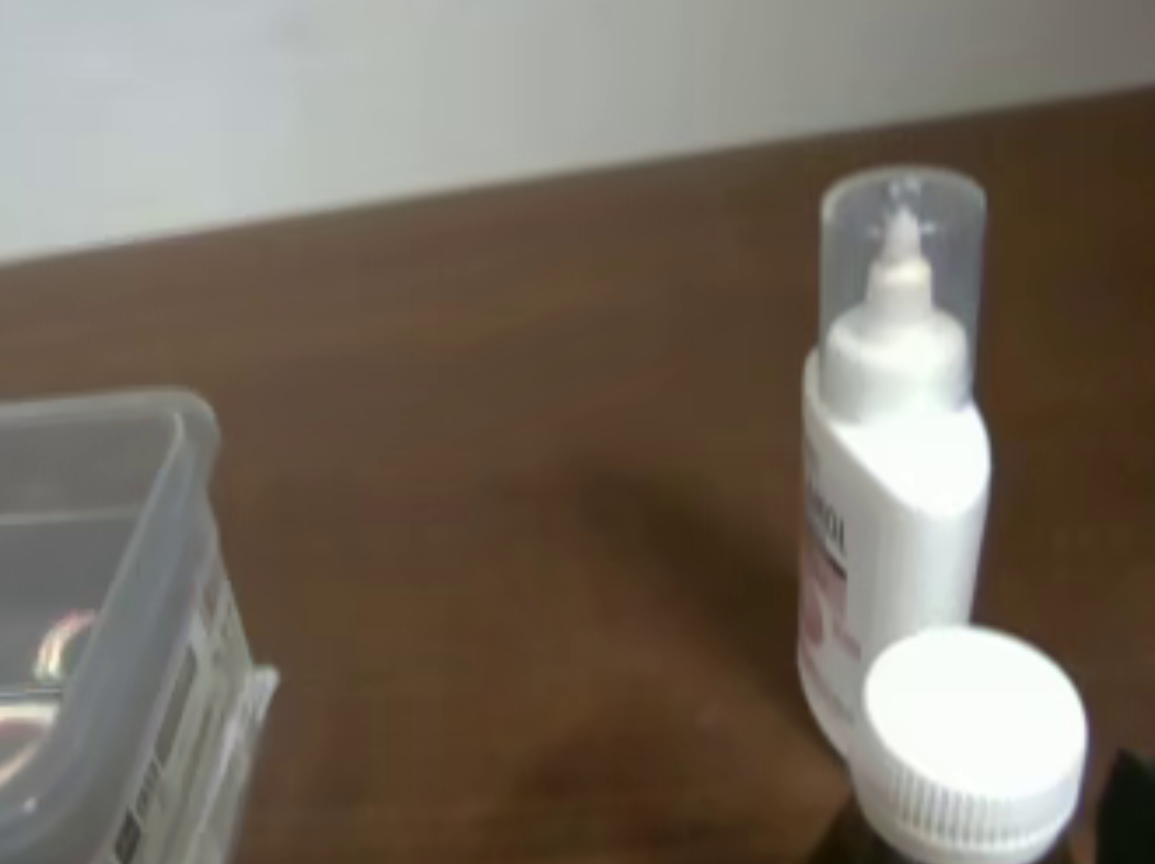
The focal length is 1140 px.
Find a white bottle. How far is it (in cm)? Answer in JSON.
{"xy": [894, 425], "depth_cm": 22.3}
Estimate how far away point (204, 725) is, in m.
0.258
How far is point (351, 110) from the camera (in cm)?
59.5
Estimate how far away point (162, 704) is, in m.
0.230
